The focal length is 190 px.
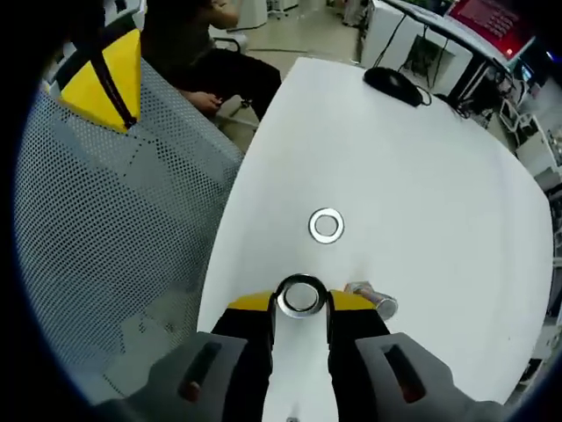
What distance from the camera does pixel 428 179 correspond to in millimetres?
201

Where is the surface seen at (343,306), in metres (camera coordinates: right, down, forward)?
(0.026, 0.050, 0.086)

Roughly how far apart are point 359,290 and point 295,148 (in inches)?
6.79

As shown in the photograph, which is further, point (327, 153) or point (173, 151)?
point (327, 153)

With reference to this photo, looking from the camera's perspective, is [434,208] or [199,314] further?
[434,208]

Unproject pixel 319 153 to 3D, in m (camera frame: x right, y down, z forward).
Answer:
(0.031, -0.068, 0.213)

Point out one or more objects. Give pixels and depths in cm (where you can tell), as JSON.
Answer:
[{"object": "short threaded stud", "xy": [372, 300]}, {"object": "loose washer", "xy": [327, 224], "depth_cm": 18.9}, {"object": "white table", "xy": [421, 176], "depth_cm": 20.2}, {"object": "black mouse", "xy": [392, 84], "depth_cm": 23.1}, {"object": "grey mesh chair", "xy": [105, 219]}, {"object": "held washer", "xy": [299, 294], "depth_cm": 17.0}]

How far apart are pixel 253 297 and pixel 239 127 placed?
4.736ft

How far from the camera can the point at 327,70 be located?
0.880 feet

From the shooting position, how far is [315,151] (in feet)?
0.703

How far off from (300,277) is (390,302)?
67 mm

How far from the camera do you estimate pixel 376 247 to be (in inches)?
7.10

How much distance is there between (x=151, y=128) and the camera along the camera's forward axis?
11.5 cm

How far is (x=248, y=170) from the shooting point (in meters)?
0.210

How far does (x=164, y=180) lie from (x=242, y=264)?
0.378ft

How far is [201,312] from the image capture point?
6.51 inches

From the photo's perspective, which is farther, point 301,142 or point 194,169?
point 301,142

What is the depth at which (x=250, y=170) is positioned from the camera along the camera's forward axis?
21.0cm
